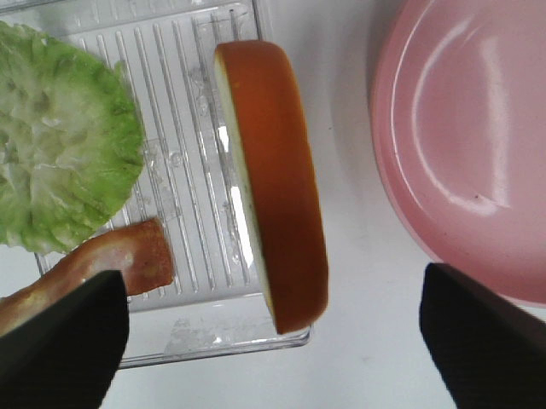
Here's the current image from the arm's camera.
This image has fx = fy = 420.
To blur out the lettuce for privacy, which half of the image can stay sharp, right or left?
right

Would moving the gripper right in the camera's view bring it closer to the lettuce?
no

